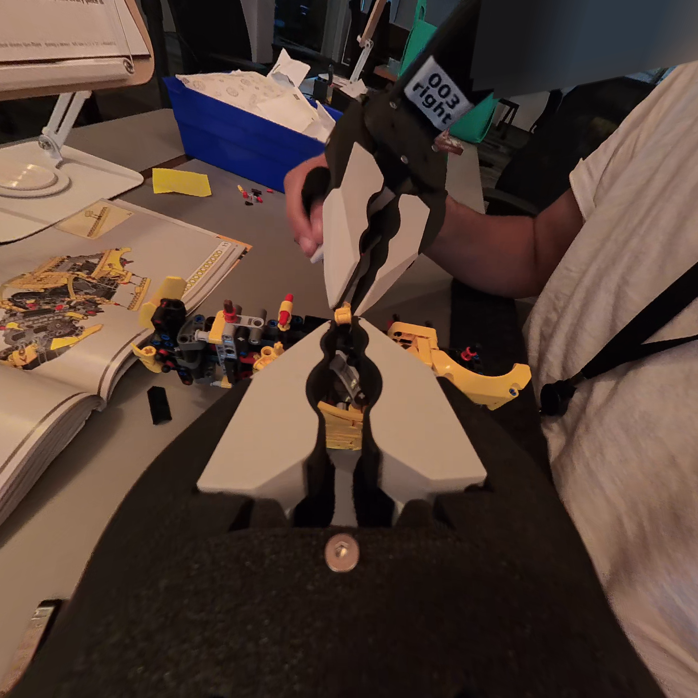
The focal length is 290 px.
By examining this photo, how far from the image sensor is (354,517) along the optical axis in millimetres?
224

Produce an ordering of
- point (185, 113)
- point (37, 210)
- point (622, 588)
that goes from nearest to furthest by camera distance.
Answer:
point (622, 588) → point (37, 210) → point (185, 113)

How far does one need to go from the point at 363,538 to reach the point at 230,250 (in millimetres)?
402

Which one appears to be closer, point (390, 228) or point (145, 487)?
point (145, 487)

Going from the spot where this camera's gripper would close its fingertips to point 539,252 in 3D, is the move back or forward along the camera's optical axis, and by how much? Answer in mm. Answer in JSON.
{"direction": "forward", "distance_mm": 241}

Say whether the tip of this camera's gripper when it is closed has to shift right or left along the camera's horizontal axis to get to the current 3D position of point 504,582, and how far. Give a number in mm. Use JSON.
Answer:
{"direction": "right", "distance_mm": 25}

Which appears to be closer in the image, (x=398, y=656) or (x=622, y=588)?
(x=398, y=656)

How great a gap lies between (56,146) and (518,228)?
63.6 cm

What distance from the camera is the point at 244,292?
0.345 m

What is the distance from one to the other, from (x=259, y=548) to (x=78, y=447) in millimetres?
241

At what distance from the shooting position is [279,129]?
0.443 metres

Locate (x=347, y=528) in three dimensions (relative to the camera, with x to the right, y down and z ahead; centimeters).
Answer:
(0.0, 3.3, 5.3)

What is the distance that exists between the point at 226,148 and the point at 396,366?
1.866 ft

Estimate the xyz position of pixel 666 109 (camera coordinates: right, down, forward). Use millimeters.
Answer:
(284, -214, 262)

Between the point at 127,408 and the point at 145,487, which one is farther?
the point at 127,408

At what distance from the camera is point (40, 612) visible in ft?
0.503

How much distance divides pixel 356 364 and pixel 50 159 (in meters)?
0.546

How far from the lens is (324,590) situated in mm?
45

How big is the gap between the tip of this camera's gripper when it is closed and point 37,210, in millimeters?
434

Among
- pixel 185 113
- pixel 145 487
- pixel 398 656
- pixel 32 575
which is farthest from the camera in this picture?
pixel 185 113

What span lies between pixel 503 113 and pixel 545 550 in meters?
6.732

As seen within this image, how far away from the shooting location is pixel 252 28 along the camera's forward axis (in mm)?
3875

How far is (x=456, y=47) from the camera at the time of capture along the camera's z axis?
159mm

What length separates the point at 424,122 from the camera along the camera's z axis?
0.680ft

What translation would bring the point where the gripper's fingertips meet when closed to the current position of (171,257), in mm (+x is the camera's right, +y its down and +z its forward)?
(-212, -95, 198)

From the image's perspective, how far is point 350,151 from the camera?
16.9 cm

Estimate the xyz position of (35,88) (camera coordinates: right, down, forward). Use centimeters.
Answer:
(-28.9, -24.0, 27.0)
